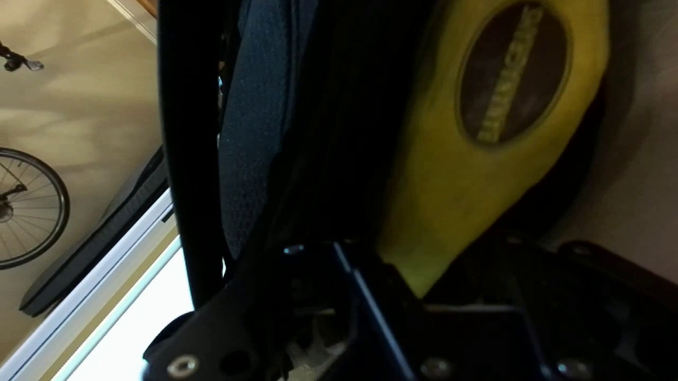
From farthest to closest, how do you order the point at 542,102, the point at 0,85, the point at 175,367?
1. the point at 0,85
2. the point at 542,102
3. the point at 175,367

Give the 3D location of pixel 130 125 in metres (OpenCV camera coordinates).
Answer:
(-1.216, -0.381, 2.243)

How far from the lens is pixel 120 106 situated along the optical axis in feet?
7.213

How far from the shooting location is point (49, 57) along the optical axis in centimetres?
201.6

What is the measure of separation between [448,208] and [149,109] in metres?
2.483

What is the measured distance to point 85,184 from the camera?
2202mm

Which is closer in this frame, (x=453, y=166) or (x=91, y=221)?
(x=453, y=166)

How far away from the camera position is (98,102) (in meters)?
2.148

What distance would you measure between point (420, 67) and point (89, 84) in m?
2.490

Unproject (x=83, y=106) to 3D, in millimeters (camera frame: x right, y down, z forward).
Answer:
(-1403, -465, 2123)

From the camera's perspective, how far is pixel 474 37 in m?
0.111

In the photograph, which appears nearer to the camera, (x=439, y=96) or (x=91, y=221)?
(x=439, y=96)

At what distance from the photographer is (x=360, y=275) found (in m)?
0.103

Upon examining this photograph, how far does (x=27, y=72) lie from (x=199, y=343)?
2550mm

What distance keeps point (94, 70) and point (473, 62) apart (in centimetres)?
250.2

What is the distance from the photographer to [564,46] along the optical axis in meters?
0.112

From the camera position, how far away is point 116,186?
228.0 centimetres
